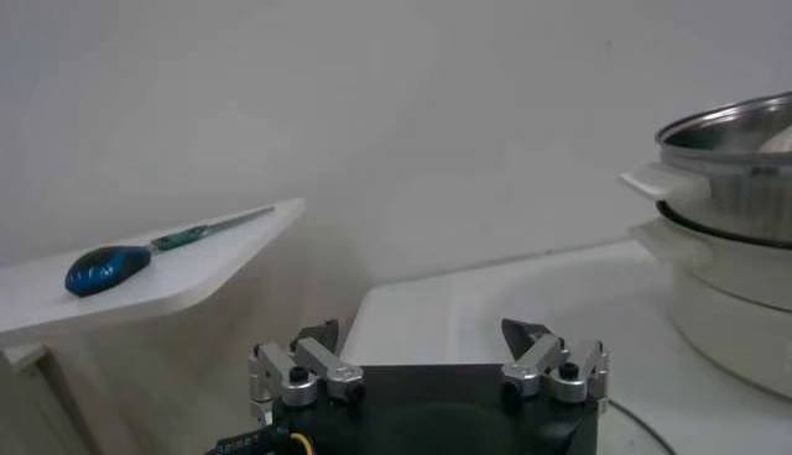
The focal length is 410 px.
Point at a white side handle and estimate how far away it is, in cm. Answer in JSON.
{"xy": [658, 181], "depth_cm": 36.5}
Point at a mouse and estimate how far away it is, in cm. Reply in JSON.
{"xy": [108, 265], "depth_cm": 42.1}
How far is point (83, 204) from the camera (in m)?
0.757
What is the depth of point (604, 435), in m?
0.353
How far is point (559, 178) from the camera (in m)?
0.683
